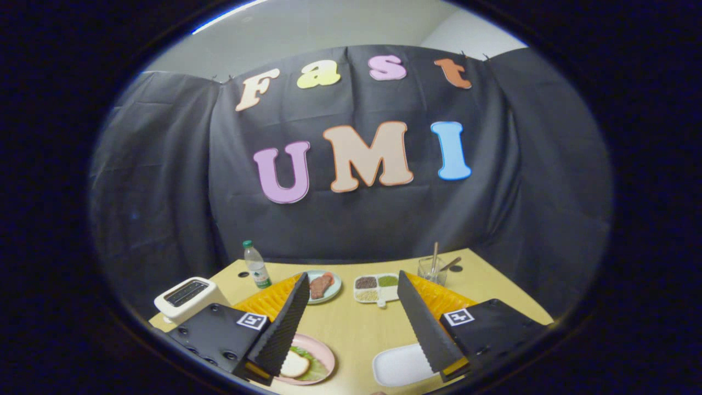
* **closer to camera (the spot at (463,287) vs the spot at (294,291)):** the spot at (294,291)
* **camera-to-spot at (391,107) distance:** 27.2 inches
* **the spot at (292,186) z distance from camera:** 30.5 inches
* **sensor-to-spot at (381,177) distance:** 29.4 inches
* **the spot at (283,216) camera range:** 31.5 inches
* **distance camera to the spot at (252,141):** 29.1 inches
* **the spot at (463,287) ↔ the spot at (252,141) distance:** 44.8 inches
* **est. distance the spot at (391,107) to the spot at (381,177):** 15.0 inches
